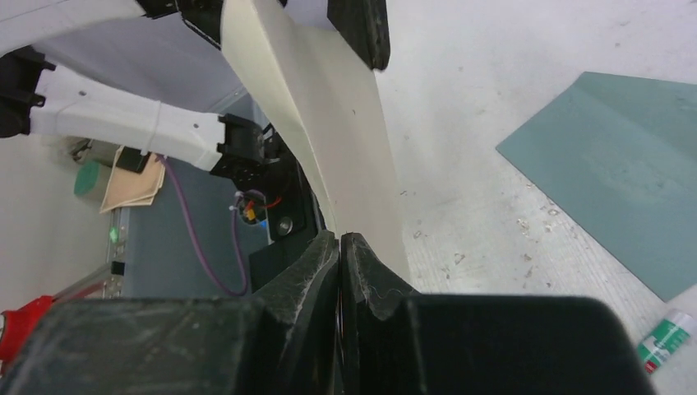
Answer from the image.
1. What's the as-the-crow-flies distance from the surface at (556, 197) to the surface at (510, 169)?
Approximately 60 mm
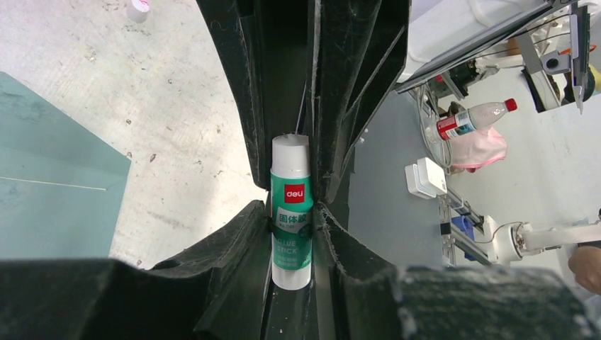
2. What's the as-the-crow-flies distance from the surface at (443, 205) to the surface at (476, 188)?
Approximately 1612 mm
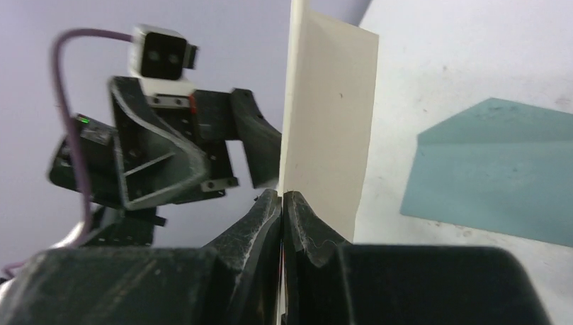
3. What's the as-the-crow-flies distance from the surface at (29, 77) to the surface at (544, 243)?
Approximately 802 mm
